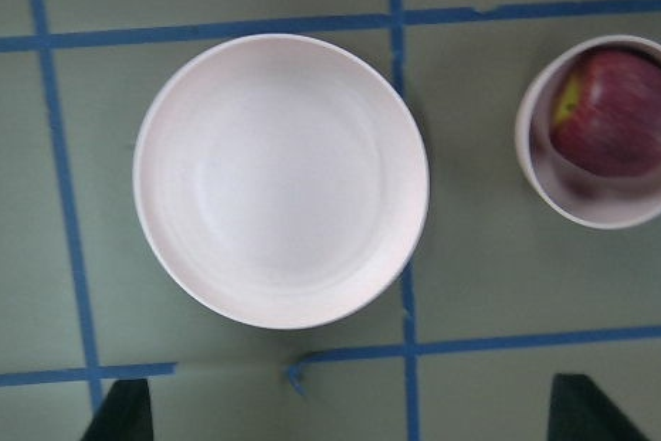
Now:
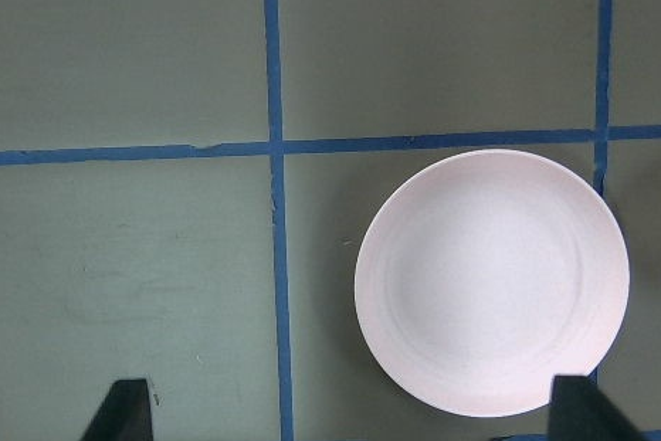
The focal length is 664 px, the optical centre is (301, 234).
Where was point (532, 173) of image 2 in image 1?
[319, 62]
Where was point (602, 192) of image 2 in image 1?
[398, 81]
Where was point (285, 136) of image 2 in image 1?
[52, 29]
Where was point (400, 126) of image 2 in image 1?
[180, 16]
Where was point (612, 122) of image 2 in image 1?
[406, 6]
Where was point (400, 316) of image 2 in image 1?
[194, 225]
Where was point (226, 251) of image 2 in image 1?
[1, 161]
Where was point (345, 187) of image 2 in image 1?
[125, 86]
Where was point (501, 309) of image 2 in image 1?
[303, 213]
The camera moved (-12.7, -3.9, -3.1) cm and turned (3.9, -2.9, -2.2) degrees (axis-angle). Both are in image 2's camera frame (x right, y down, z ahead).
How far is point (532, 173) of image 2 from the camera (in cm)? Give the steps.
Match in image 1: (319, 62)
Lens distortion: small
Corrected for the turn = (319, 62) rotated by (-3.9, 2.9, 2.2) degrees = (358, 110)
Disparity in x = 358 - 532 = -174 px
Pixels from centre = 358 - 301 = 57 px
Depth = (focal length * move right - pixels from centre * move ahead) / disparity = (664 * (-12.7) - 57 * (-3.1)) / (-174) = (-8432.8 - (-176.7)) / (-174) = -8256.1 / (-174) = 47.4 cm
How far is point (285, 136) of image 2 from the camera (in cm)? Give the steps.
Match in image 1: (52, 29)
Lens distortion: small
Corrected for the turn = (52, 29) rotated by (-3.9, 2.9, 2.2) degrees = (101, 72)
Disparity in x = 101 - 285 = -184 px
Pixels from centre = 101 - 301 = -200 px
Depth = (focal length * move right - pixels from centre * move ahead) / disparity = (664 * (-12.7) - (-200) * (-3.1)) / (-184) = (-8432.8 - 620) / (-184) = -9052.8 / (-184) = 49.2 cm
